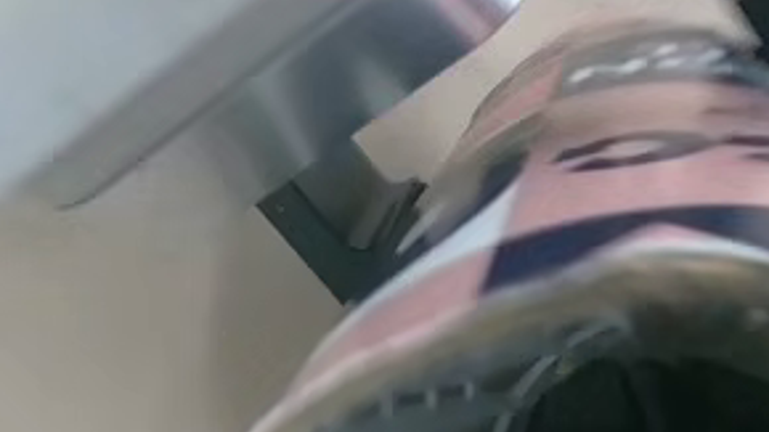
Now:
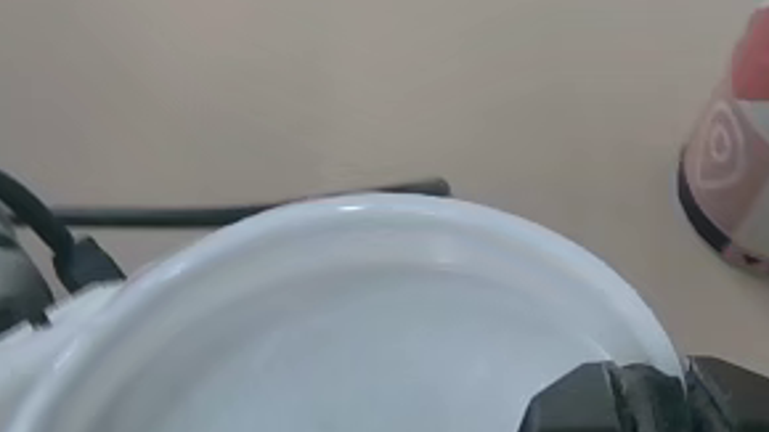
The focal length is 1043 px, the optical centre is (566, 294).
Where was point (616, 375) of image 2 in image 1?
on the gripper
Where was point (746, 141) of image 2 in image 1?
out of view
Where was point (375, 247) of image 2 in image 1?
moved
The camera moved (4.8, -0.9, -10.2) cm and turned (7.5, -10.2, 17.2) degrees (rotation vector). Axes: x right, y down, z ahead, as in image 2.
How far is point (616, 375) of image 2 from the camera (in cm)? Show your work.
Same point in image 1: it moves with the camera, so can't triangulate
Depth by eye ≈ 9.6 cm
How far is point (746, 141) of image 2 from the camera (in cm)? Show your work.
Same point in image 1: out of view, so can't triangulate
Depth by eye ≈ 31.3 cm
